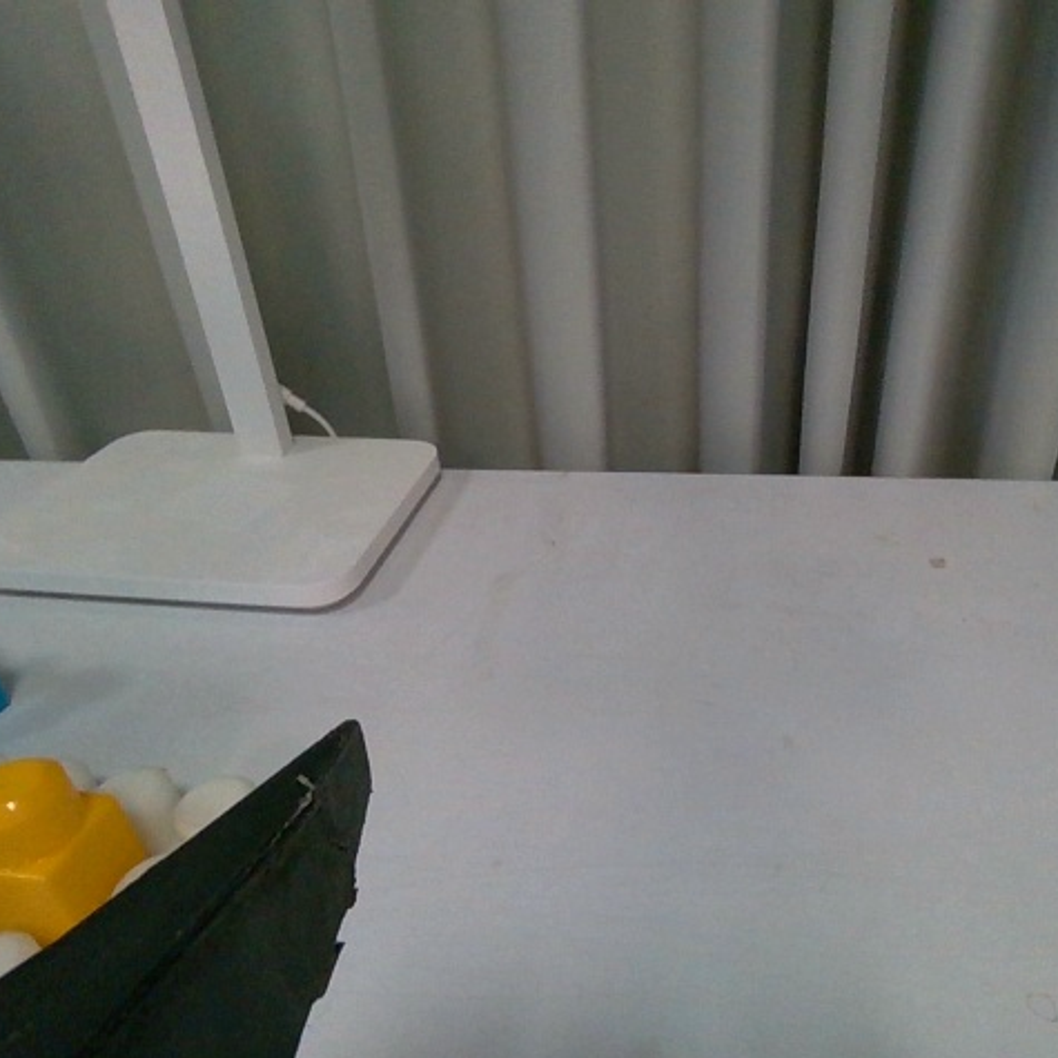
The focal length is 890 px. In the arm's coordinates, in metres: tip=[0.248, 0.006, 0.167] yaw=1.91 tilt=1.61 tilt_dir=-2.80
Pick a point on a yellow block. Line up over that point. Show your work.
Yellow block: at (30, 851)
Going straight down, the gripper lands: below the picture
Gap right in the picture ≈ -0.169 m
Gap up in the picture ≈ 0.084 m
Picture right, in the arm's axes = (cos(yaw), sin(yaw)) = (cos(1.91), sin(1.91)) = (-0.333, 0.943)
Picture up, in the arm's axes = (-sin(yaw), cos(yaw)) = (-0.943, -0.333)
Move = gap right · picture right + gap up · picture up = -0.169 · (-0.333, 0.943) + 0.084 · (-0.943, -0.333) = (-0.023, -0.187) m
New position = tip + move = (0.248, 0.006) + (-0.023, -0.187) = (0.225, -0.181) m
Distance to move = √((-0.023)² + (-0.187)²) = 0.188 m
Lined up before the move (within 0.02 m)? 0.188 ≥ 0.02, so no
